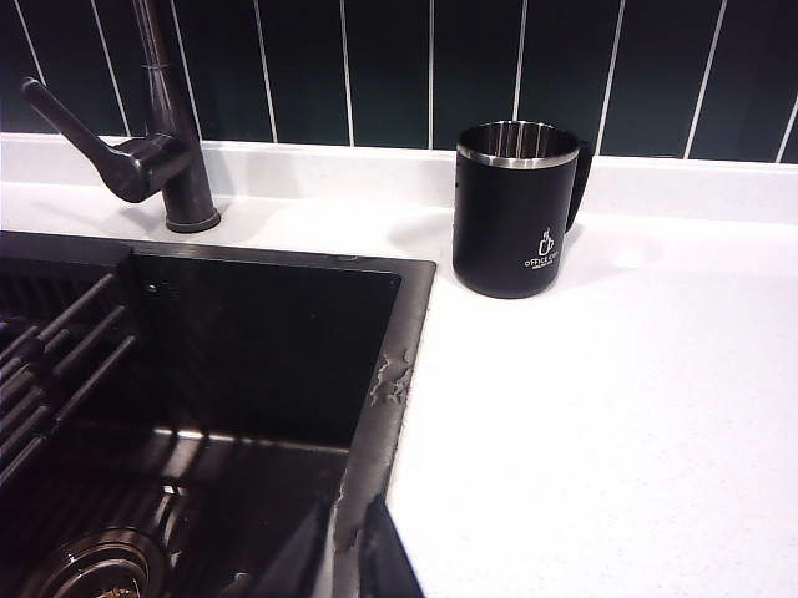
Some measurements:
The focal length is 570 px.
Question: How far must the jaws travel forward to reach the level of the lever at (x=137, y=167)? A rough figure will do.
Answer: 0.36 m forward.

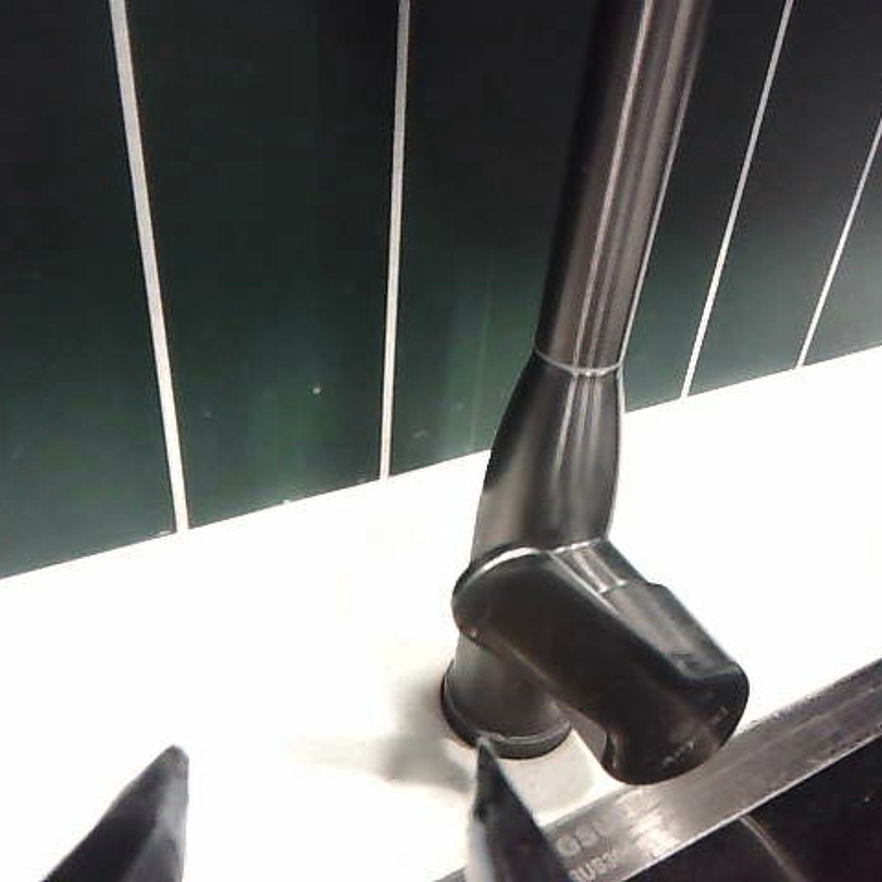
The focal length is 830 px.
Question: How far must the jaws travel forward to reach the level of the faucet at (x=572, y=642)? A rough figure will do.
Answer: 0.06 m forward.

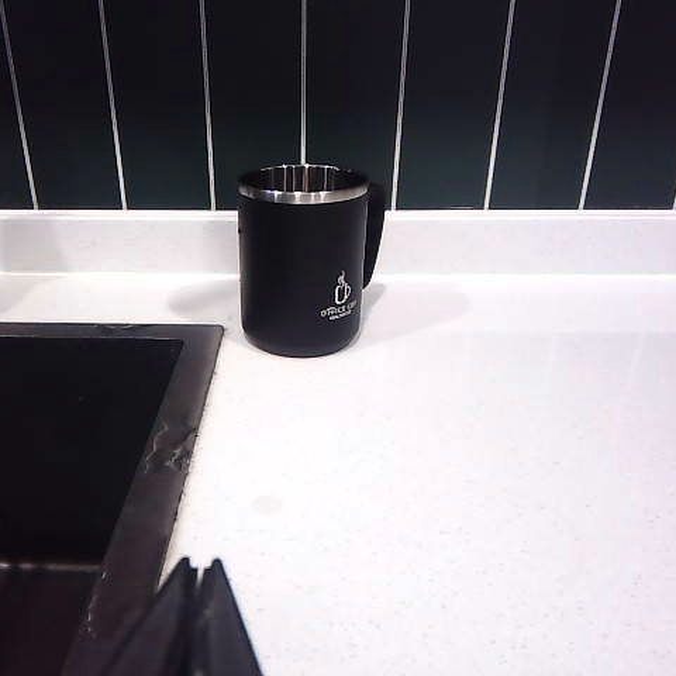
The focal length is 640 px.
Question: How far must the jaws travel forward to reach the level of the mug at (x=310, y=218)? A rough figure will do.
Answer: 0.29 m forward.

